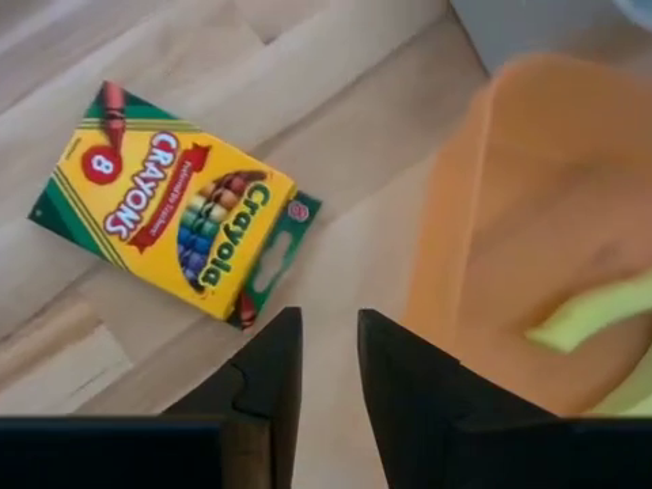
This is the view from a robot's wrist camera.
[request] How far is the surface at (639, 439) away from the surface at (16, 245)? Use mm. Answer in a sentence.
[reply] I get 241 millimetres.
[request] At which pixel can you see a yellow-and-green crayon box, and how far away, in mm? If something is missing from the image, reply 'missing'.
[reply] (175, 208), 189 millimetres
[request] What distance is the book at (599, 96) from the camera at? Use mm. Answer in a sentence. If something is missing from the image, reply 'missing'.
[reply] missing
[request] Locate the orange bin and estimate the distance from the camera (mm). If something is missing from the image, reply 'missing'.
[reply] (531, 219), 237 millimetres
